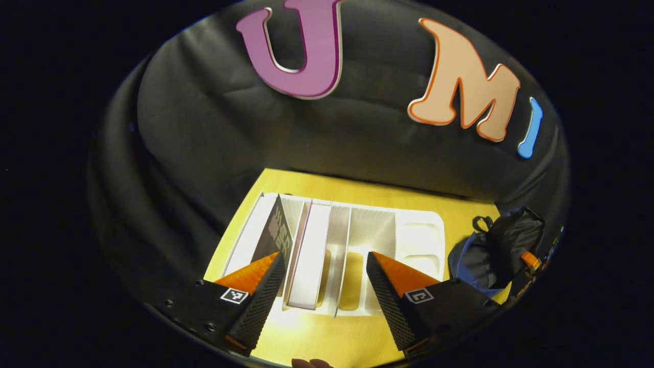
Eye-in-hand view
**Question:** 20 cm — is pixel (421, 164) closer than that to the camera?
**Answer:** No

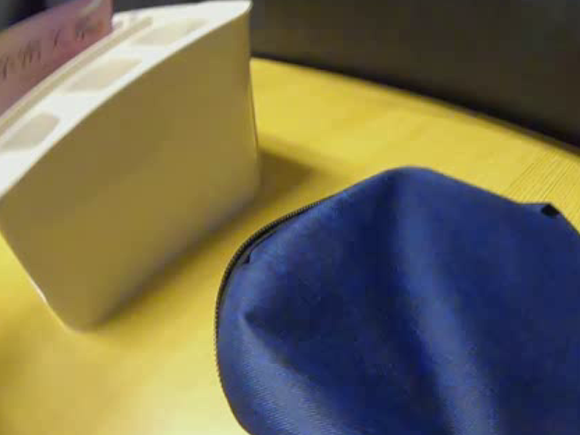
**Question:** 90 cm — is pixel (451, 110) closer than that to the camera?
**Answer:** Yes

